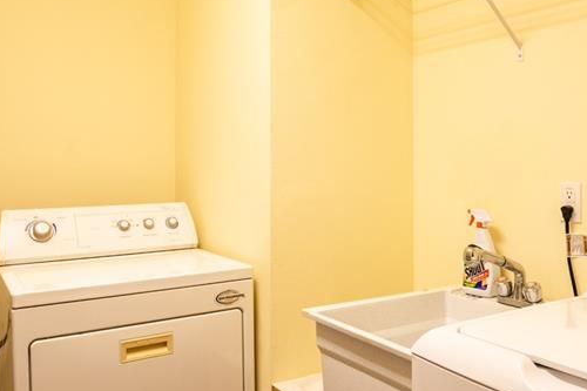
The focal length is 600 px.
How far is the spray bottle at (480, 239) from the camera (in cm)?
186.1
